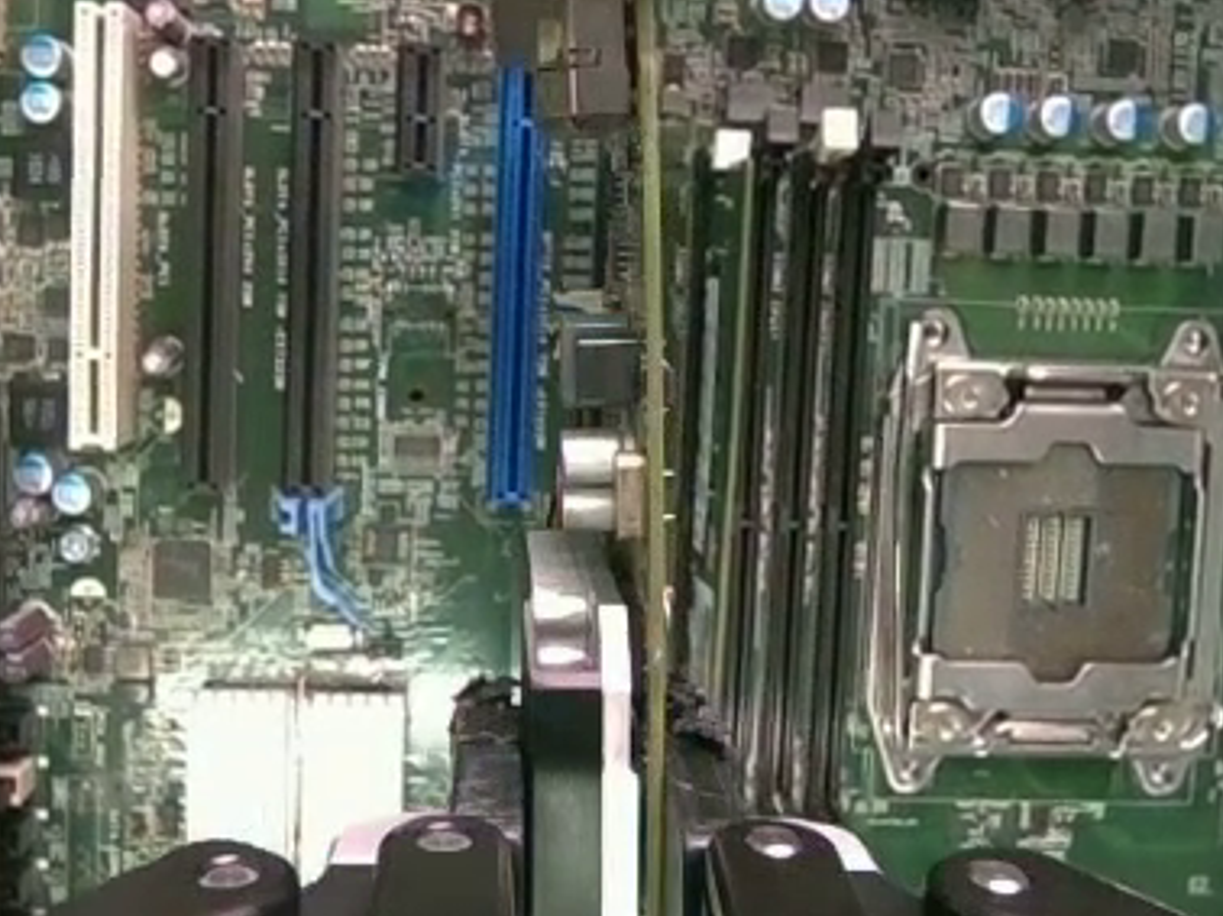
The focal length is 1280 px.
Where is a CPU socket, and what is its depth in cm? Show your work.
Location: (1053, 545)
Edge pixels: (1043, 754), (1058, 359)
Size in the image = sqrt((1058 - 1043)**2 + (754 - 359)**2) = 395 px
Real size ~ 8.5 cm
Distance from the camera = focal length * real size / size in the image = 1280 * 8.5 / 395 = 27.5 cm
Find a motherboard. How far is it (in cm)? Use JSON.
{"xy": [1011, 114], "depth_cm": 25.5}
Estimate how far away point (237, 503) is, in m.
0.264
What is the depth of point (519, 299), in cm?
25.6
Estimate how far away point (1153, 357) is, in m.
0.269
